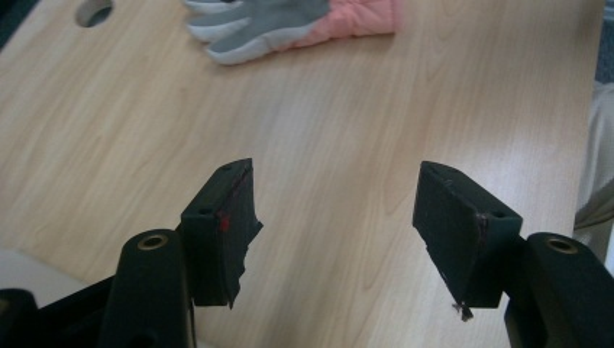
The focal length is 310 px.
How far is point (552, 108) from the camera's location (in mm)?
255

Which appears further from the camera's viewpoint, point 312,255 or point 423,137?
point 423,137

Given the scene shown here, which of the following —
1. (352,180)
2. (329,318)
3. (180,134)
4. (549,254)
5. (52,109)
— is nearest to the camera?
(549,254)

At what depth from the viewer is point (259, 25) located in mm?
287

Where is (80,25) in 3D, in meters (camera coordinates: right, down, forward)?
(-0.264, -0.174, 0.365)

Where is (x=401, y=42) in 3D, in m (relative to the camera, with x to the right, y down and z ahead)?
(0.091, -0.124, 0.296)

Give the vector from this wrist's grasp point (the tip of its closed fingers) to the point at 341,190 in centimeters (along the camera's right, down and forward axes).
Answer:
(1.8, 0.7, 14.3)

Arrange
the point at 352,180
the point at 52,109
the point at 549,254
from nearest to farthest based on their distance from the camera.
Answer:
the point at 549,254 → the point at 352,180 → the point at 52,109

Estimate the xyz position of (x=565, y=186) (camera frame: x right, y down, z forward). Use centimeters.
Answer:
(19.5, 1.0, 23.3)

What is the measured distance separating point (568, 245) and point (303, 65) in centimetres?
26.9

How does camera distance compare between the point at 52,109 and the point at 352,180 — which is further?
the point at 52,109

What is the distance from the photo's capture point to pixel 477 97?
0.267 m

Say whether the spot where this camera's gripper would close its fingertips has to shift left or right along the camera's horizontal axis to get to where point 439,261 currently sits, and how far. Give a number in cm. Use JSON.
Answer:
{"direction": "right", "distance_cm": 2.8}

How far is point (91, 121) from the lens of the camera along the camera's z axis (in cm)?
31.4

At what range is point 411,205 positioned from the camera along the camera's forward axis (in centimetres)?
24.4

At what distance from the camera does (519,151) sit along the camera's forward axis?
24.7 cm

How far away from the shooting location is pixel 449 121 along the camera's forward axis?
0.864ft

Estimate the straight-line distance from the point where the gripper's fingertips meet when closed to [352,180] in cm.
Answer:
14.7

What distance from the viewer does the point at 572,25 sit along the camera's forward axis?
0.914 feet

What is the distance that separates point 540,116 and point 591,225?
0.103m

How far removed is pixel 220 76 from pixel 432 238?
0.901 feet

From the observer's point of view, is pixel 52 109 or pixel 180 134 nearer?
pixel 180 134

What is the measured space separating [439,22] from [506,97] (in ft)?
0.319

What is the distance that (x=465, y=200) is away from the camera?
7.9 cm

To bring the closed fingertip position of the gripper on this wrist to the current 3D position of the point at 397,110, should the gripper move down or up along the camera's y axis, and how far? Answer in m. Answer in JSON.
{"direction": "up", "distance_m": 0.061}

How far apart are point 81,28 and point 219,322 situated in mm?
365

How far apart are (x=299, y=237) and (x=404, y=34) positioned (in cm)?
21.5
